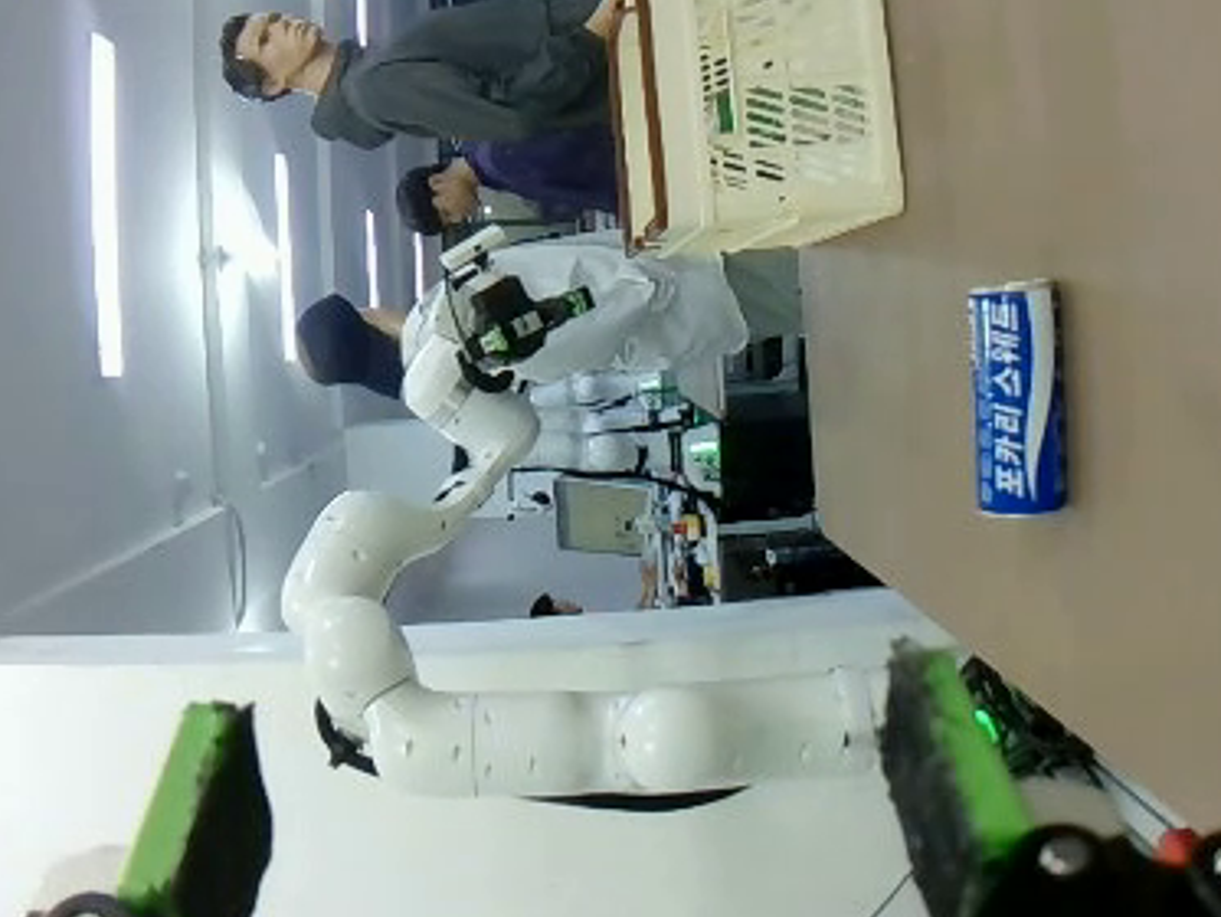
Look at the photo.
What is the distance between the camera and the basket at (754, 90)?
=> Somewhere near 91 centimeters.
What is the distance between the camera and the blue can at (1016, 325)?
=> Somewhere near 64 centimeters.
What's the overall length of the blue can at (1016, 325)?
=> Somewhere around 13 centimeters.
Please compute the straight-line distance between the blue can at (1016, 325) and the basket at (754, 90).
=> Around 35 centimeters, point to point.
